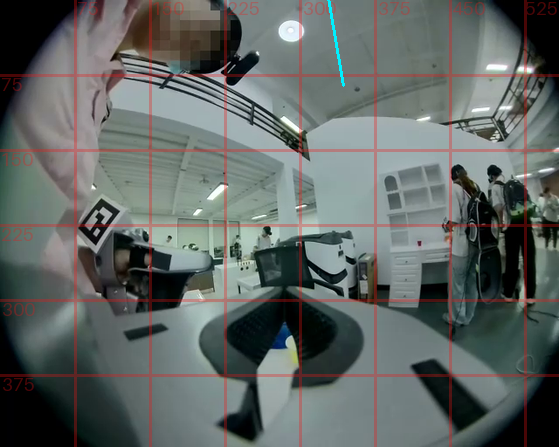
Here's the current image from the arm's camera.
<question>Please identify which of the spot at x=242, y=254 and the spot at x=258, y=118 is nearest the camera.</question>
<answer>the spot at x=258, y=118</answer>
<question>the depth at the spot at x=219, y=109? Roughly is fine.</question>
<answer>1.4 m</answer>
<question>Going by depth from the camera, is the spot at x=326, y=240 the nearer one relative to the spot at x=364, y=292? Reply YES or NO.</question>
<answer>YES</answer>
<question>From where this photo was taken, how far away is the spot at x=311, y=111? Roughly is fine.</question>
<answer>3.8 m</answer>
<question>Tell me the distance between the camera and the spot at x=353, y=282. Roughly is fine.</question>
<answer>1.7 m</answer>
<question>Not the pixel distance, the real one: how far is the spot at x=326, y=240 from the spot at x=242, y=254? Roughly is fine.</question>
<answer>4.6 m</answer>
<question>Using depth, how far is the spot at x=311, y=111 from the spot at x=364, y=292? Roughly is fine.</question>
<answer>5.4 m</answer>
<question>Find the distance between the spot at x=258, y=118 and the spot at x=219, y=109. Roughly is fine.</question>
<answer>0.9 m</answer>
